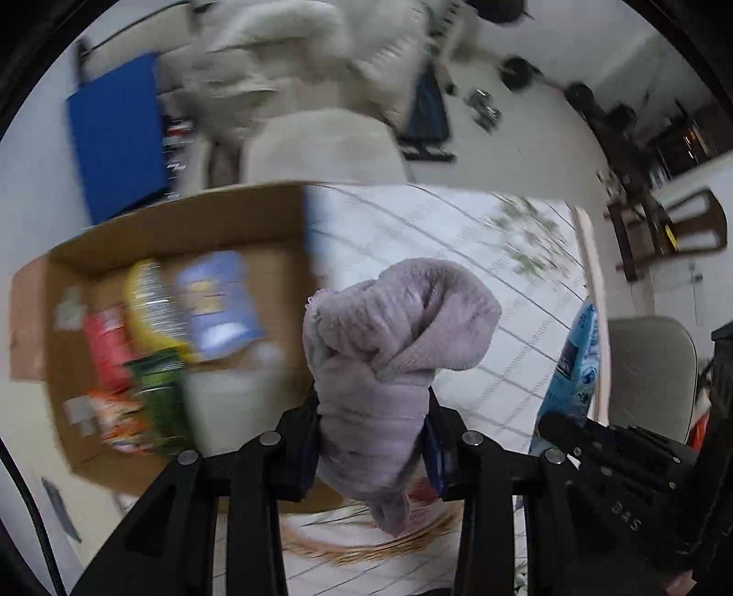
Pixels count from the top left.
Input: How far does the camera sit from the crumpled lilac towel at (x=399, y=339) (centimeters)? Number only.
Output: 7.9
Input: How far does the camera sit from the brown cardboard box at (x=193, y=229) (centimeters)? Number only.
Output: 21.8
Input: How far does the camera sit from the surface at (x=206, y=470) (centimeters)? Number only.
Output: 6.2
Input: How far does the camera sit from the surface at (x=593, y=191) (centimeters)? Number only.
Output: 131.5
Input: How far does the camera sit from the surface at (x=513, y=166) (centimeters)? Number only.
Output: 119.4
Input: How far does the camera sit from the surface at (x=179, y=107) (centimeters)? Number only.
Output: 51.9
